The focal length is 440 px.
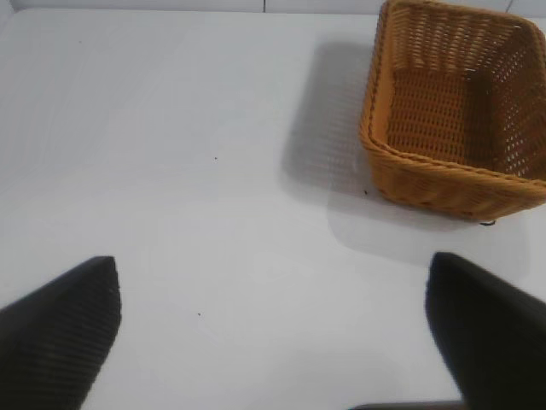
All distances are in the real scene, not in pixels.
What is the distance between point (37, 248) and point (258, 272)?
198 mm

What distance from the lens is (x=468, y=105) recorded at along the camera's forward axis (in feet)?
1.772

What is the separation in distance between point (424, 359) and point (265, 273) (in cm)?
14.6

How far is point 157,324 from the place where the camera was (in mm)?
359

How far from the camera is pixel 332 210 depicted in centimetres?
43.8

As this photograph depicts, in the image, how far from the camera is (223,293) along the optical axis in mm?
378

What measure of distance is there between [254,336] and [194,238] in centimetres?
10.8

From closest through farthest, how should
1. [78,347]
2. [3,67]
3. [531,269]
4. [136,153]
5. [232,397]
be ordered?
[78,347] < [232,397] < [531,269] < [136,153] < [3,67]

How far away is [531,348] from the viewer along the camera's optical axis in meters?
0.079

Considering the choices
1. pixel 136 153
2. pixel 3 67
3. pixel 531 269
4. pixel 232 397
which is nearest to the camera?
pixel 232 397

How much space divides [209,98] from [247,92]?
4.8cm

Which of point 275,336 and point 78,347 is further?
point 275,336

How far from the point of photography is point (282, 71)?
581 millimetres

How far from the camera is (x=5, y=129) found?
49.0 cm

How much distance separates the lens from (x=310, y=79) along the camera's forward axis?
22.54 inches

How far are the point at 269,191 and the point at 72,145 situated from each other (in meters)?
0.220

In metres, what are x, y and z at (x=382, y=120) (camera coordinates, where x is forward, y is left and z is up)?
(0.473, -0.112, 0.079)

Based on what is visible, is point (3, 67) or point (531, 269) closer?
point (531, 269)

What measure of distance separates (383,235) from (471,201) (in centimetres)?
8.5

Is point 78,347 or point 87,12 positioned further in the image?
point 87,12

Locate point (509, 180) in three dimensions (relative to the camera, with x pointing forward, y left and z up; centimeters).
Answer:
(36.9, -19.2, 1.1)

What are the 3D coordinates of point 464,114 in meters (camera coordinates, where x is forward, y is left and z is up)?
(0.528, -0.222, 0.094)

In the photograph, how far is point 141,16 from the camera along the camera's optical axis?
0.645 m
